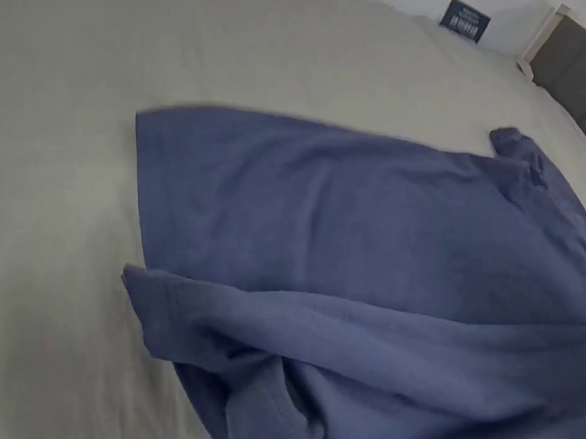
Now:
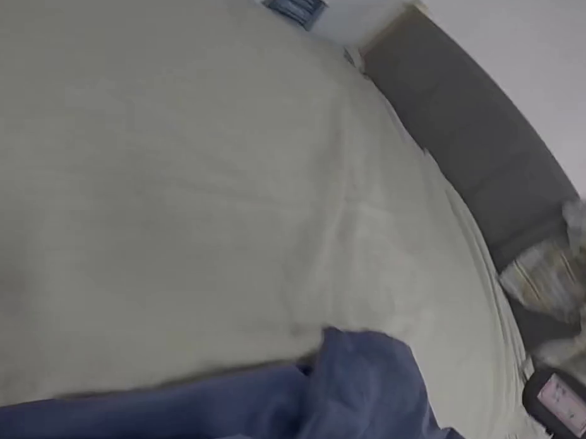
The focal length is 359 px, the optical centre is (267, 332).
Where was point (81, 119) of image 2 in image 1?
[415, 137]
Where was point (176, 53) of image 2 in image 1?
[430, 81]
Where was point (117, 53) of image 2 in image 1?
[399, 81]
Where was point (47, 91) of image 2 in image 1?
[381, 111]
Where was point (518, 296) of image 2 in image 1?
out of view
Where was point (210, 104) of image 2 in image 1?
[474, 127]
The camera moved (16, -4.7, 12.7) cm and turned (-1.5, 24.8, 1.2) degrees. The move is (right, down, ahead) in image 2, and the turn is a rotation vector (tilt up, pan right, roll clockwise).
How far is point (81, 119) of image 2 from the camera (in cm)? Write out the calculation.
Same point in image 1: (415, 137)
Lens distortion: too large to triangulate
Estimated depth ≈ 24.2 cm
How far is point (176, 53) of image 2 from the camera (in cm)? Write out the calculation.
Same point in image 1: (430, 81)
Lens distortion: too large to triangulate
Estimated depth ≈ 36.2 cm
